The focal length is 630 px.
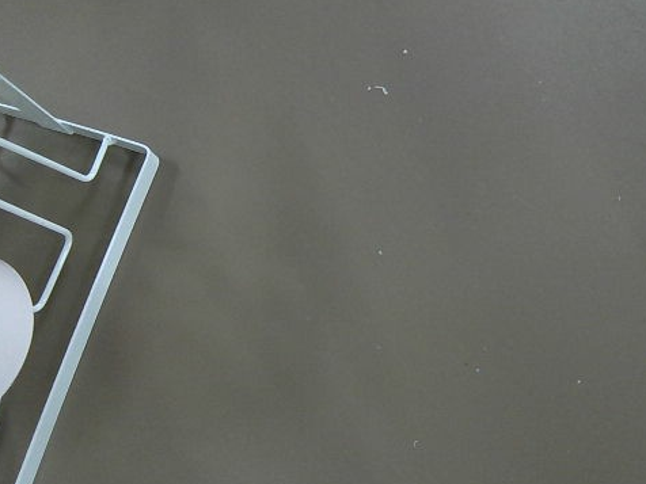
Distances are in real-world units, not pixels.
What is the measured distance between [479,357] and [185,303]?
0.499ft

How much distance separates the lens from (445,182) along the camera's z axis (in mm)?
331

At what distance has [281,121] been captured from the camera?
0.348m

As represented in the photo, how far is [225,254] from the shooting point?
334mm

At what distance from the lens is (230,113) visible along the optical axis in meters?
0.353

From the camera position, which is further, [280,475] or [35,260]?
[35,260]

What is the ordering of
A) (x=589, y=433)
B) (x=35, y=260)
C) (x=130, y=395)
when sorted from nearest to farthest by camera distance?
1. (x=589, y=433)
2. (x=130, y=395)
3. (x=35, y=260)

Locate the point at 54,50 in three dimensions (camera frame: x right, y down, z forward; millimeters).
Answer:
(-156, -112, 373)

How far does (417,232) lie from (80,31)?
9.04 inches

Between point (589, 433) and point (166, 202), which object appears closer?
point (589, 433)

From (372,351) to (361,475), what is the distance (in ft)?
0.193

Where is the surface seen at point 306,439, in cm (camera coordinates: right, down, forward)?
(-0.8, 9.7, 30.7)

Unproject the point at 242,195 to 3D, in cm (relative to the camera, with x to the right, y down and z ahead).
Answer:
(-4.3, -2.5, 34.0)

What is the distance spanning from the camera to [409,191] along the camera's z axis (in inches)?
13.05

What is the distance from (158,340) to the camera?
1.071 ft

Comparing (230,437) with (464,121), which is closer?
(230,437)

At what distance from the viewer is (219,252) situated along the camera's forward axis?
334 mm

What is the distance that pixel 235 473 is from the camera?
30.7 centimetres

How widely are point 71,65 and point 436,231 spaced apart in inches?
9.06

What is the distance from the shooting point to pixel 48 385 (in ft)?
1.067

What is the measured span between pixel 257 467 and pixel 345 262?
0.110 metres

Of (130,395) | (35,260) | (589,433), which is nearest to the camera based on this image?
(589,433)

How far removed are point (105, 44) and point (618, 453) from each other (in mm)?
350
